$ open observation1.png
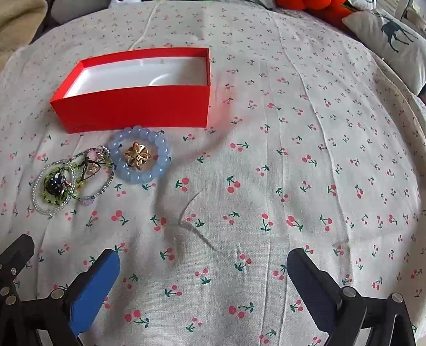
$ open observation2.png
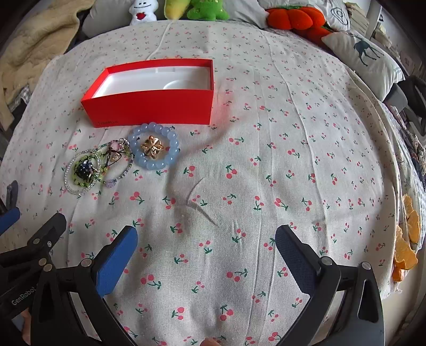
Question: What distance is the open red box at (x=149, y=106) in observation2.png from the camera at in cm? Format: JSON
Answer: {"estimate_cm": 17.9}

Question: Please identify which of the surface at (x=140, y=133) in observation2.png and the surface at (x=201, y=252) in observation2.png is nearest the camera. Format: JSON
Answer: {"estimate": "surface at (x=201, y=252) in observation2.png"}

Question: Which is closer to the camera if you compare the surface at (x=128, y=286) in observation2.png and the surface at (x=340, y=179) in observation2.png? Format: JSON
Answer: {"estimate": "surface at (x=128, y=286) in observation2.png"}

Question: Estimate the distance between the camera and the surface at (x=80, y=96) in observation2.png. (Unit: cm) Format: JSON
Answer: {"estimate_cm": 22.9}

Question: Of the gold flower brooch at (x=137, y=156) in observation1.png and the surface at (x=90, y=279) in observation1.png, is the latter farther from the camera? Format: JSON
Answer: {"estimate": false}

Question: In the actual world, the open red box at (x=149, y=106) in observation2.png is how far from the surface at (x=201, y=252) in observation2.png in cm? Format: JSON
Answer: {"estimate_cm": 17.6}

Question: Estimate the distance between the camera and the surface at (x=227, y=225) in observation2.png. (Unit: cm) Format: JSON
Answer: {"estimate_cm": 14.8}

